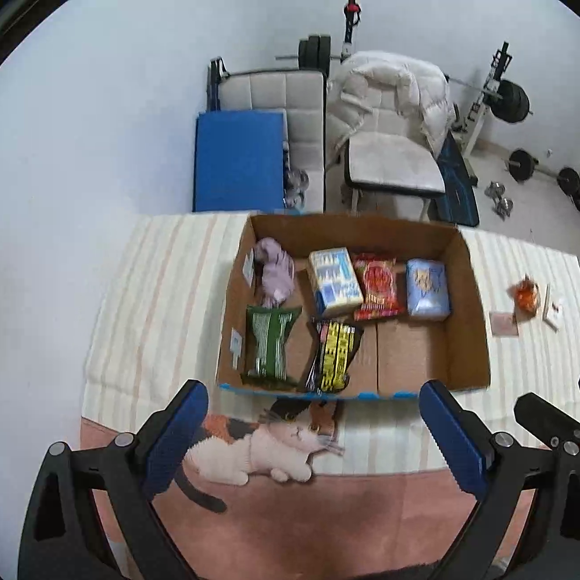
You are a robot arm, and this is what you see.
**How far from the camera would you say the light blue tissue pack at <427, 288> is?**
41.3 cm

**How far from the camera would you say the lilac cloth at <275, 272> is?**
40.2 cm

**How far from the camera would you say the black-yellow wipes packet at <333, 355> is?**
37.0 cm

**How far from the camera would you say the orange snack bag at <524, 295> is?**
41.7 cm

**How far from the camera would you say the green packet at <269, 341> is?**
35.3 cm

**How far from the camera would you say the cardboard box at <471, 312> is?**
33.9 cm

